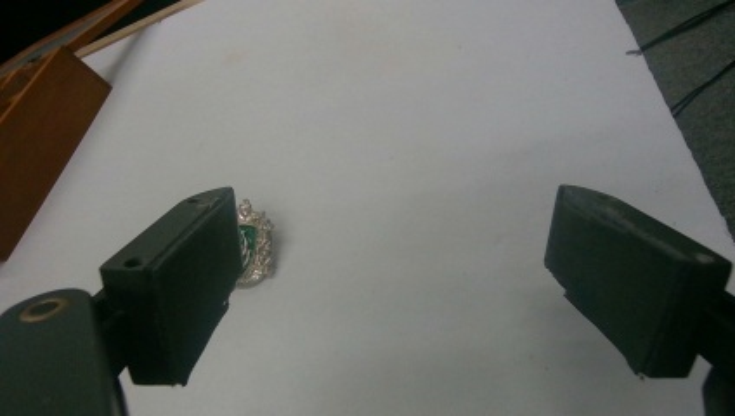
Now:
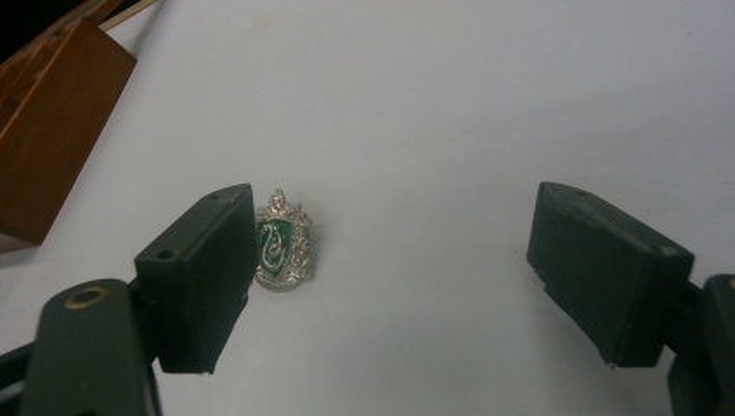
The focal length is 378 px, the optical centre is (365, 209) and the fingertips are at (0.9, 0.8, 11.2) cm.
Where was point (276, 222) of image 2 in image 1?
[243, 227]
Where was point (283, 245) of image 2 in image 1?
[248, 246]
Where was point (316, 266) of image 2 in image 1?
[278, 264]
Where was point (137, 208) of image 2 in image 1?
[108, 222]
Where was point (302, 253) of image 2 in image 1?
[265, 253]
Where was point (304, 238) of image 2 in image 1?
[267, 240]
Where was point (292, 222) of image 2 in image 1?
[257, 227]
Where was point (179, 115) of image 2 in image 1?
[153, 137]
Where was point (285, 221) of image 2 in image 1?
[251, 226]
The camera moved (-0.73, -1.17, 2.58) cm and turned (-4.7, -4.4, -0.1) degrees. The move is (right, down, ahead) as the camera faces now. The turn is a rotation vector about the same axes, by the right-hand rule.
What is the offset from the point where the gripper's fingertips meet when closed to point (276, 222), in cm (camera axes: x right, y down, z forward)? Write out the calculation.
Match in image 1: (243, 227)
Lens distortion: small
Without the rotation = (243, 227) rotated by (4.7, 4.4, 0.1) degrees = (274, 196)
Shift in y = 196 - 222 = -26 px
Pixels from centre = 196 - 209 = -13 px
Depth = (focal length * move down - pixels from centre * move ahead) / shift = (378 * (-1.17) - (-13) * 2.58) / (-26) = (-442.26 - (-33.54)) / (-26) = -408.72 / (-26) = 15.7 cm
Right of the camera = (x - centre x) * depth / focal length = (276 - 365) * 15.7 / 378 = -3.7 cm
Down from the camera = (y - centre y) * depth / focal length = (222 - 209) * 15.7 / 378 = 0.5 cm
From the fingertips = (right, down, depth) - fingertips = (-3.7, 0.5, 15.7) - (0.9, 0.8, 11.2) = (-4.6, -0.3, 4.5) cm
Between the fingers? no
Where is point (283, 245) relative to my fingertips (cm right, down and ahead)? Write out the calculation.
Match in image 1: (248, 246)
Lens distortion: small
Without the rotation = (248, 246) rotated by (4.7, 4.4, 0.1) degrees = (280, 214)
Shift in y = 214 - 245 = -31 px
Pixels from centre = 214 - 209 = 5 px
Depth = (focal length * move down - pixels from centre * move ahead) / shift = (378 * (-1.17) - 5 * 2.58) / (-31) = (-442.26 - 12.9) / (-31) = -455.16 / (-31) = 14.7 cm
Right of the camera = (x - centre x) * depth / focal length = (283 - 365) * 14.7 / 378 = -3.2 cm
Down from the camera = (y - centre y) * depth / focal length = (245 - 209) * 14.7 / 378 = 1.4 cm
From the fingertips = (right, down, depth) - fingertips = (-3.2, 1.4, 14.7) - (0.9, 0.8, 11.2) = (-4.1, 0.6, 3.5) cm
Between the fingers? no
